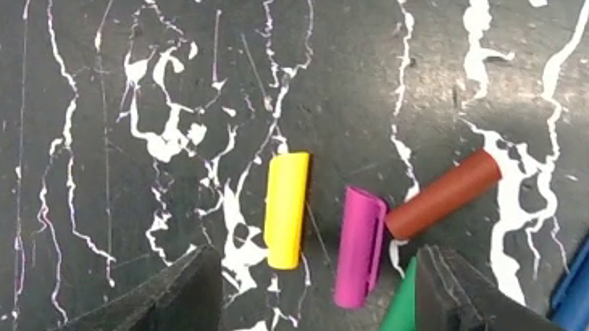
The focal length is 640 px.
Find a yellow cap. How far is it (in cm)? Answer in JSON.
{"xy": [288, 170], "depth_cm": 22.2}
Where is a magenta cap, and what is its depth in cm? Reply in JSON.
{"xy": [362, 210], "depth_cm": 21.8}
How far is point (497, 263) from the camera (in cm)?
22.0
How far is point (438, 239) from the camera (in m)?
0.224
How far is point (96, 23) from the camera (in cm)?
24.2
